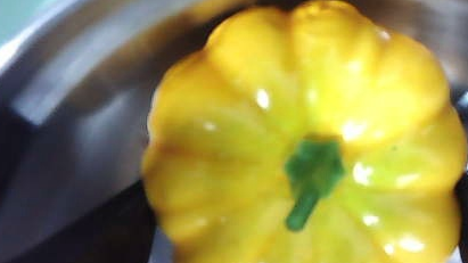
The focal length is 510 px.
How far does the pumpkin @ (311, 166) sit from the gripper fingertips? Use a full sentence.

The gap from the gripper tips to the pumpkin @ (311, 166) is around 29 millimeters.

